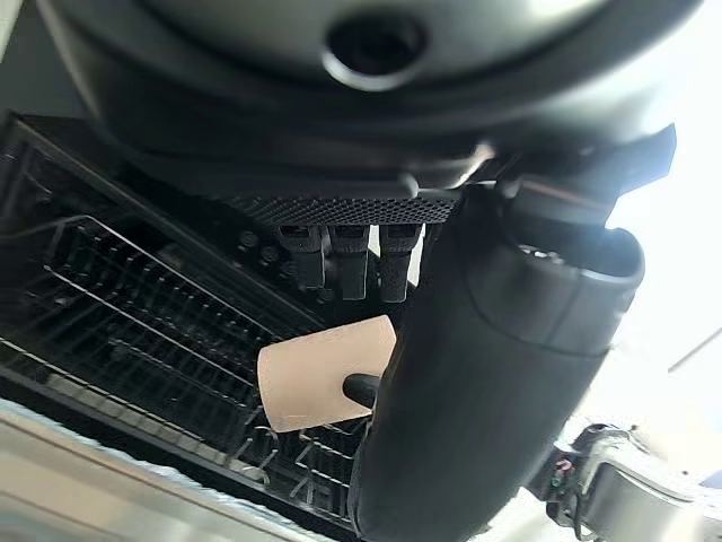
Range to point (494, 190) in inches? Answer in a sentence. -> The camera sees point (494, 190) at a depth of 2.4in.
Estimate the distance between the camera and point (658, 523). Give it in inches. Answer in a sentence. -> As far as I can tell, point (658, 523) is 9.8in from the camera.
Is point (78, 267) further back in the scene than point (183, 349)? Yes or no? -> no
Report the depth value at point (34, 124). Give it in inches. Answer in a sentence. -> The distance between the lens and point (34, 124) is 12.4in.
